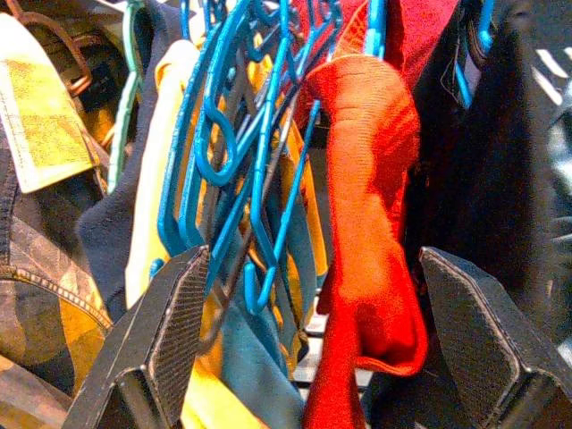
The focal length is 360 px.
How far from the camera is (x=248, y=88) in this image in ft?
0.586

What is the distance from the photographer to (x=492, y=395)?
7.6cm

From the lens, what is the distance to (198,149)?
14.0 centimetres

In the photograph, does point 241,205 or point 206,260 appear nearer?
point 206,260

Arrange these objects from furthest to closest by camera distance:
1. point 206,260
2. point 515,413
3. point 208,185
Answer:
point 208,185 → point 206,260 → point 515,413

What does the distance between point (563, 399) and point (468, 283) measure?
0.095ft

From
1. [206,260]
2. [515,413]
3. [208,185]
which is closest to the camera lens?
[515,413]

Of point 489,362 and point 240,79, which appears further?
point 240,79

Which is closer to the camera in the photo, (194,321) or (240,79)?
(194,321)

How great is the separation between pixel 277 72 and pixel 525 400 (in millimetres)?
156

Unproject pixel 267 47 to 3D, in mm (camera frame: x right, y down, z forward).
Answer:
(-9, -84, 190)

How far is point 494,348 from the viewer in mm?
76

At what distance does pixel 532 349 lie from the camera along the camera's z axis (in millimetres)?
70

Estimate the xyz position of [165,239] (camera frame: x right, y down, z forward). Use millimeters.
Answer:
(-43, 12, 130)

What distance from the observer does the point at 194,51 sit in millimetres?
180

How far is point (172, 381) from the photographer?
7.7 centimetres

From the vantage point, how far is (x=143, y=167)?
15.3cm

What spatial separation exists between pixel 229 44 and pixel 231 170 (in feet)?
0.189

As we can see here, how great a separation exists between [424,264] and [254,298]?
0.087m

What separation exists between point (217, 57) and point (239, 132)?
0.110 ft

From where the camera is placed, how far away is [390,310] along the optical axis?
14.9 cm

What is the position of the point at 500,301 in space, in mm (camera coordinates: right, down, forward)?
(49, 21, 82)

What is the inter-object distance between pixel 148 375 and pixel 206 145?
0.318 ft
